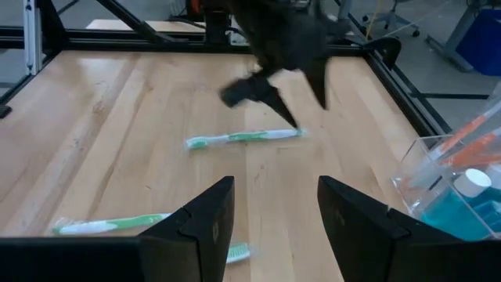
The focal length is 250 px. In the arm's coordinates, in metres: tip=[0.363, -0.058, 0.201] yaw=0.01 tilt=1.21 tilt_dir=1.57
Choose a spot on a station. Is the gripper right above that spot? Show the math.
Station: pixel (449, 184)
Spot straight below the gripper: below the picture
Offset right in the picture ~ 0.205 m
Offset up in the picture ~ 0.103 m
Picture right, in the arm's axes = (cos(yaw), sin(yaw)) = (cos(0.01), sin(0.01)) = (1.000, 0.010)
Picture up, in the arm's axes = (-sin(yaw), cos(yaw)) = (-0.010, 1.000)
Move = offset right * picture right + offset up * picture up = 0.205 * (1.000, 0.010) + 0.103 * (-0.010, 1.000) = (0.204, 0.105) m
Goal = tip + move = (0.363, -0.058) + (0.204, 0.105) = (0.567, 0.047) m
Length of the move = sqrt(0.204**2 + 0.105**2) = 0.229 m
Lined up (within 0.02 m)? 0.229 >= 0.02, so no
